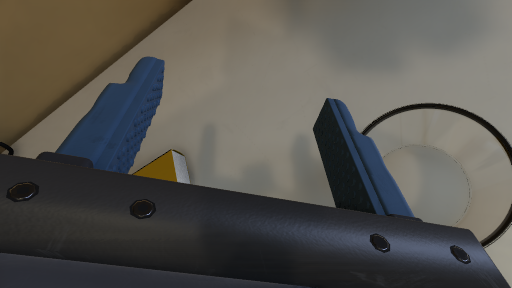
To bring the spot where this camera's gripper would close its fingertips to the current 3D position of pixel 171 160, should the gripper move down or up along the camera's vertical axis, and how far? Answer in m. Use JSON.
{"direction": "down", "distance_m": 0.040}

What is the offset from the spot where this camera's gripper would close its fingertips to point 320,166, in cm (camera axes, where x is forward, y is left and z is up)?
(12.2, -6.3, -4.3)

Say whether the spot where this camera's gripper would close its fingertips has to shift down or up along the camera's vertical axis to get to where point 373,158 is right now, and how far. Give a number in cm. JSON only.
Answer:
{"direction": "down", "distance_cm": 2.9}

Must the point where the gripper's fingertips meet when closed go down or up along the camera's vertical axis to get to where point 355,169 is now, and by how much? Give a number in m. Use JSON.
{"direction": "down", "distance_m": 0.032}

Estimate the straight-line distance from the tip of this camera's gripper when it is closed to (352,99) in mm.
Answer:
154

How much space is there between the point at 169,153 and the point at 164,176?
2.5cm

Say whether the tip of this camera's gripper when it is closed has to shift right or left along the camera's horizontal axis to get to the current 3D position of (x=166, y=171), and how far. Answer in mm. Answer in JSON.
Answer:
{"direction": "left", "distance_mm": 86}

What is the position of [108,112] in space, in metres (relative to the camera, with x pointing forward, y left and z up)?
(0.098, 0.047, 0.010)

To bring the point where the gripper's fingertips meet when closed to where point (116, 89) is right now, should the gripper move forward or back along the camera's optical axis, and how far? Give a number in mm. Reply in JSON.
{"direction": "back", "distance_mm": 42}

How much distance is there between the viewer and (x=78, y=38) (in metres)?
0.387

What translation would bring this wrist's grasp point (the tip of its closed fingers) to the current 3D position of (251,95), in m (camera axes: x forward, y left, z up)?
(0.168, -0.001, 0.027)

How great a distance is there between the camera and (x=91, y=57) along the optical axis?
1.376 ft

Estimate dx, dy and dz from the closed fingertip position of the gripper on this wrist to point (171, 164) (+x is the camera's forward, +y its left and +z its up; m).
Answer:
(0.161, 0.081, -0.044)

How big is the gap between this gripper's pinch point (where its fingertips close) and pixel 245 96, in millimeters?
173

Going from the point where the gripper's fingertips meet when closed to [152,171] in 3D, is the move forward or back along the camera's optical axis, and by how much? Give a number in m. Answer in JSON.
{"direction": "forward", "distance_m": 0.171}

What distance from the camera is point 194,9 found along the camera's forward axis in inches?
14.94

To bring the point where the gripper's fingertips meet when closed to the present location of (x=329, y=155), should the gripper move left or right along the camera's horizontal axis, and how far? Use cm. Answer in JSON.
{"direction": "right", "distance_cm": 3.8}

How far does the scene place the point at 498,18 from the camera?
0.782 ft

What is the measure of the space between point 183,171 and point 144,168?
0.046 metres
